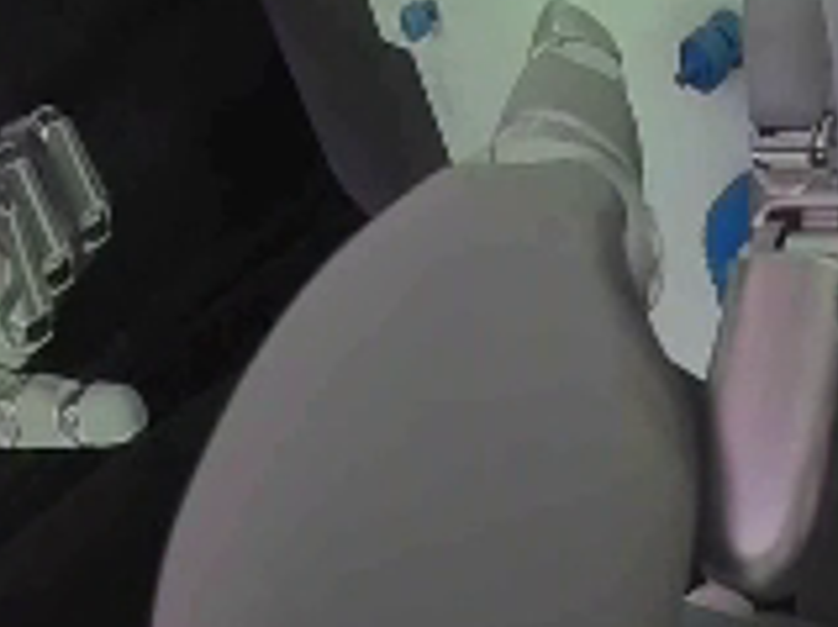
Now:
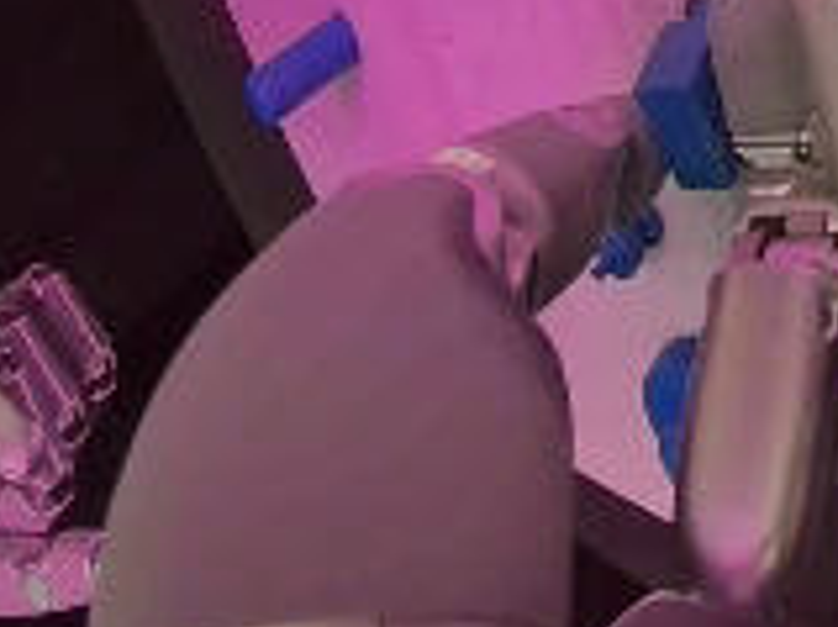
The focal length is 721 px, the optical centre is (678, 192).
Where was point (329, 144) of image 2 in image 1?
out of view
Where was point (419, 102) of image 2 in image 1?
out of view
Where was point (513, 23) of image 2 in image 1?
out of view
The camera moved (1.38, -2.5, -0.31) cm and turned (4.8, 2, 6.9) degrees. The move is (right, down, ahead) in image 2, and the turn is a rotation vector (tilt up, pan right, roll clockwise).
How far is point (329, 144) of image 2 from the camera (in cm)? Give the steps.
Match in image 1: out of view, so can't triangulate
Estimated depth ≈ 29.4 cm
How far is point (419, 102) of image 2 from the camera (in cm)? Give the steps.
Match in image 1: out of view, so can't triangulate
Estimated depth ≈ 23.3 cm
